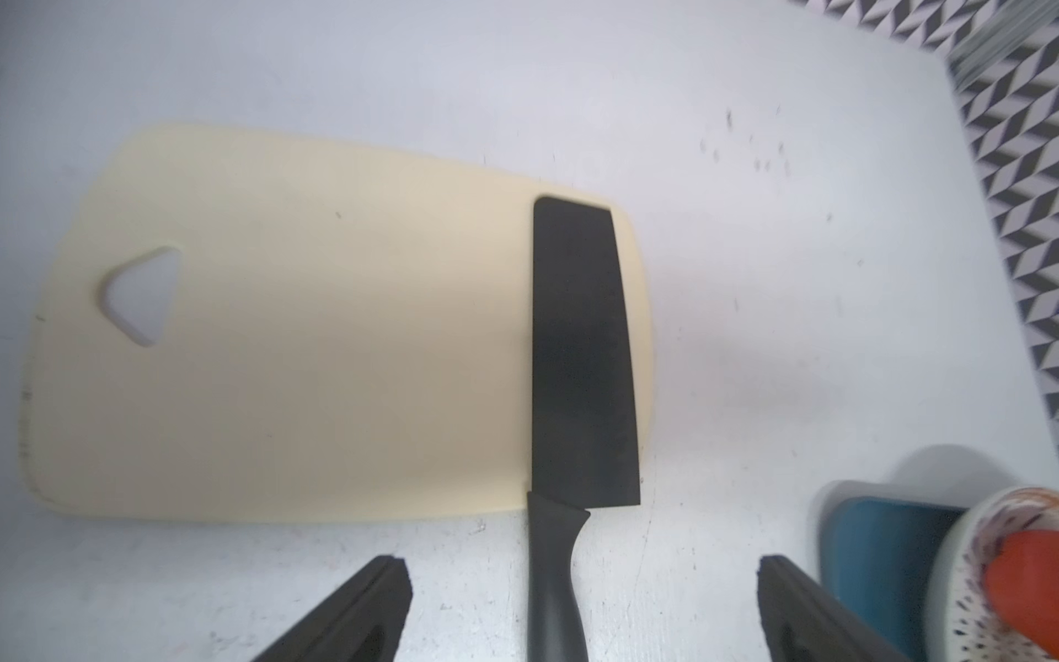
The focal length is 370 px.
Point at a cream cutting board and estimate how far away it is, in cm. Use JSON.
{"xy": [325, 394], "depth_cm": 19.6}
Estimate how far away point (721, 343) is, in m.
0.27
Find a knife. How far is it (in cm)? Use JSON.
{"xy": [586, 451], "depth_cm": 22.4}
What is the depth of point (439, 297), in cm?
22.5
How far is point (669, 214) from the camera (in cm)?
29.1
